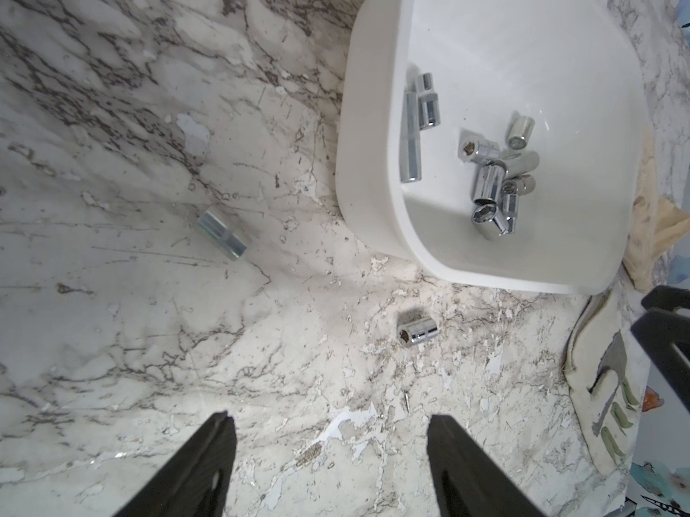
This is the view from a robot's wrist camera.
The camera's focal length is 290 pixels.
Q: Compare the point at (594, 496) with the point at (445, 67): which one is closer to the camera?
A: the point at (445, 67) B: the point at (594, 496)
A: A
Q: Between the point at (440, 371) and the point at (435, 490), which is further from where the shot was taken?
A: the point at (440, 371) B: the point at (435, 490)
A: A
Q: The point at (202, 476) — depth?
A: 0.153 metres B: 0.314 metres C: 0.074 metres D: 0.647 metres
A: C
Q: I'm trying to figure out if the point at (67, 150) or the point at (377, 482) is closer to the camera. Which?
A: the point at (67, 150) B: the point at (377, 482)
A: A
